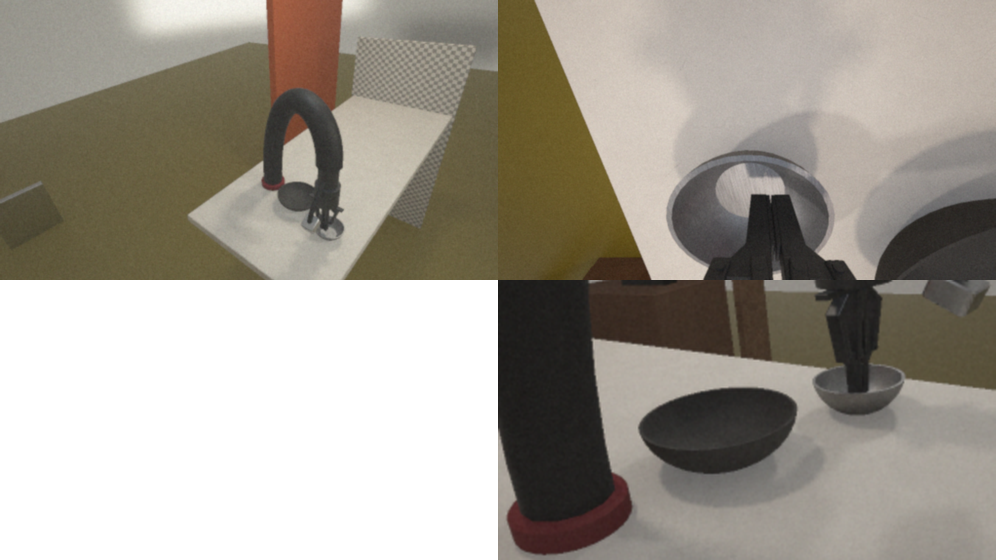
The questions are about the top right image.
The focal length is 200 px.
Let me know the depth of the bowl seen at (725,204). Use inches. approx. 5.5in
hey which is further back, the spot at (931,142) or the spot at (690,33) the spot at (931,142)
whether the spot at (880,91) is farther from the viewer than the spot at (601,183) no
